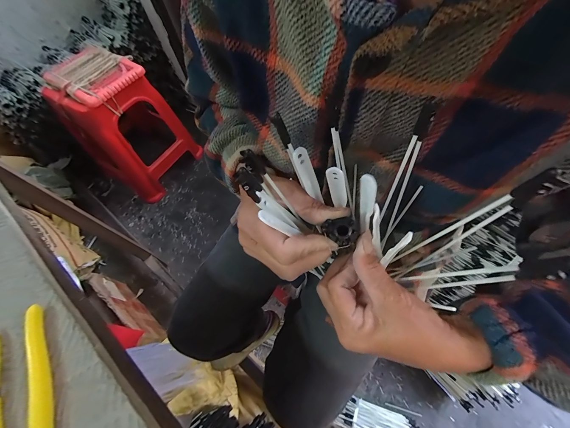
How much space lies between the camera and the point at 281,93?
22.2 centimetres

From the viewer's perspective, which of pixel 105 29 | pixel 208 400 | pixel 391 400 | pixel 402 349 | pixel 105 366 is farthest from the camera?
pixel 105 29

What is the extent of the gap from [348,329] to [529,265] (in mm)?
178

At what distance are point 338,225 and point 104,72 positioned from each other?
1244 mm

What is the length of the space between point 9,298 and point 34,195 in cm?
51.0

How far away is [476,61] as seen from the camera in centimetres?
13.4

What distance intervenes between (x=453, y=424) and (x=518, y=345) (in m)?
0.891

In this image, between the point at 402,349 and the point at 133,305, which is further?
the point at 133,305

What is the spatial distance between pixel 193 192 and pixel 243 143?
43.95 inches

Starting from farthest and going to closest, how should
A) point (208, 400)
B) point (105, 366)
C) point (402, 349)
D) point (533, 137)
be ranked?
point (208, 400)
point (105, 366)
point (402, 349)
point (533, 137)

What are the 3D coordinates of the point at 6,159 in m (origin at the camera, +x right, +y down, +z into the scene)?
(-1.254, -0.244, 1.136)

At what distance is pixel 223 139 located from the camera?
11.35 inches

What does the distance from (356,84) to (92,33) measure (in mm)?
1611

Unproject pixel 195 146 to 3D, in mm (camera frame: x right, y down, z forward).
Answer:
(-487, -367, 1369)

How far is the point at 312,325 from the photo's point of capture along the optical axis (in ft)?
1.340

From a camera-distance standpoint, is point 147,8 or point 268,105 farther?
point 147,8

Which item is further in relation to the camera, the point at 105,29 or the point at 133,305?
the point at 105,29

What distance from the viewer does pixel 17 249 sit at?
0.260 meters

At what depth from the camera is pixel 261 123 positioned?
0.262 m

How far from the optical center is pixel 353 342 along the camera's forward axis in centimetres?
18.1

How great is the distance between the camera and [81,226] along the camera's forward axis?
2.509 ft

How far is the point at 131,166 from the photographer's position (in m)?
1.163

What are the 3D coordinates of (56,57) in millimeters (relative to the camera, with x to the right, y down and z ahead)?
(-1133, -776, 1249)
